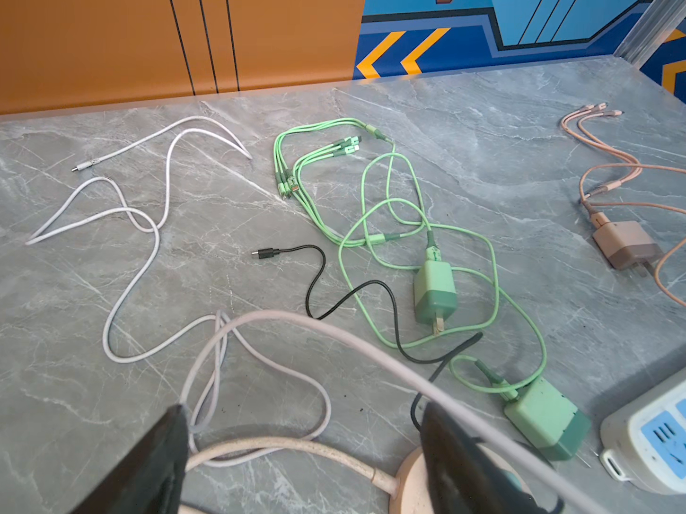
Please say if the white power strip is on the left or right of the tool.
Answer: Right.
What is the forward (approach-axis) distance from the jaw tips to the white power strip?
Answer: 9.3 centimetres.
